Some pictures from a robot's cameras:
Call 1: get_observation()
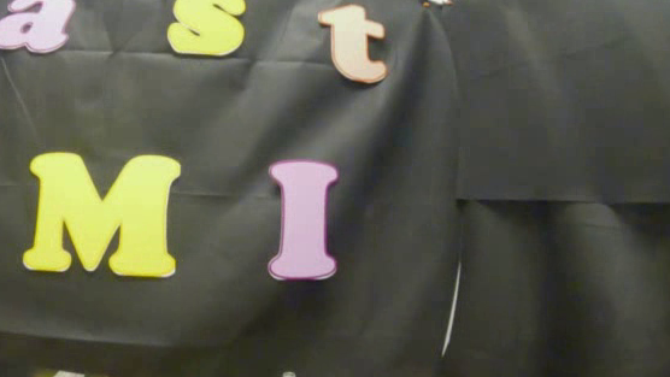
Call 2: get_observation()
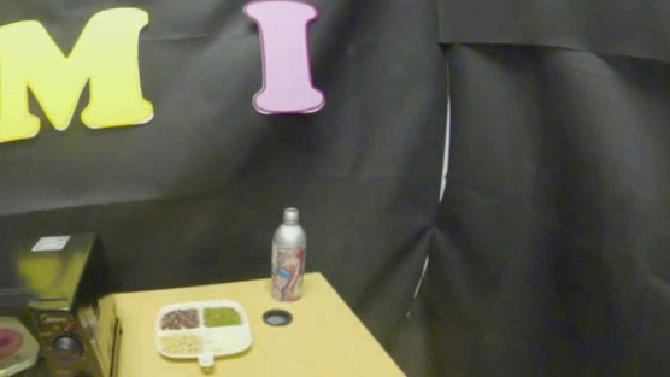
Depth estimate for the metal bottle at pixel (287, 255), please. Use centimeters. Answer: It's 67.7 centimeters away.
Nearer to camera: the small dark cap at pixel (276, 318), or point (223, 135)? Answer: Looks like the small dark cap at pixel (276, 318).
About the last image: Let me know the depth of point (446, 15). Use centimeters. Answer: Roughly 93.4 centimeters.
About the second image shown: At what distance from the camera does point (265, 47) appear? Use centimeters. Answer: Maybe 77.8 centimeters.
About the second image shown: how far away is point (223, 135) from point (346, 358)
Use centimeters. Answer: It's about 54.9 centimeters.
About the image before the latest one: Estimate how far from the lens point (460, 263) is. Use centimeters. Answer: Point (460, 263) sits about 100.5 centimeters away.
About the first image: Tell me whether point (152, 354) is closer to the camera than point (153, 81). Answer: yes
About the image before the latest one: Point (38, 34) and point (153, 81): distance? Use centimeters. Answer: The distance is about 37.7 centimeters.
